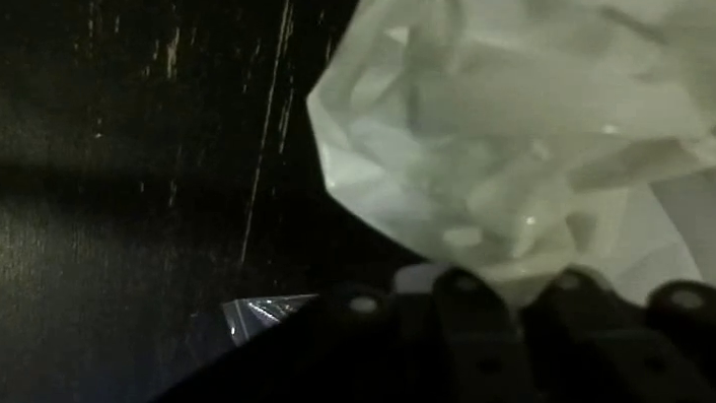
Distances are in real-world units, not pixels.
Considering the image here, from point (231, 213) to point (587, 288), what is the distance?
0.411 metres

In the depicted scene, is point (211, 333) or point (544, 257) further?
point (211, 333)

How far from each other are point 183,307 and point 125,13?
22.3 cm

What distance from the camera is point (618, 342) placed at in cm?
10.4

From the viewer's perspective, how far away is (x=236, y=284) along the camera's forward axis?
1.795ft

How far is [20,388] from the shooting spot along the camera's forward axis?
597 mm

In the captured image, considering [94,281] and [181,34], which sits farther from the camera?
[94,281]

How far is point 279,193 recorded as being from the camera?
50.9cm

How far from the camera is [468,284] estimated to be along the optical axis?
130mm

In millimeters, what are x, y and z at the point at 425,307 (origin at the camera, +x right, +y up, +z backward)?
(12, -18, -129)

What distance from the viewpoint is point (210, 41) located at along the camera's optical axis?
0.456 m

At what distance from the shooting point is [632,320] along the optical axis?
116 millimetres

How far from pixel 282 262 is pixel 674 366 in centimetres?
45.0

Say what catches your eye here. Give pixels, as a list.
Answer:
- crumpled liner [552, 47]

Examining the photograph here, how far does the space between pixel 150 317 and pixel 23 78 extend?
0.652ft

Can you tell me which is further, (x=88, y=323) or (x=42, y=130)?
(x=88, y=323)

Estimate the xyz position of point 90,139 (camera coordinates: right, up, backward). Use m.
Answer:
(-0.177, 0.041, -0.488)

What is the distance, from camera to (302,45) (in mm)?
457
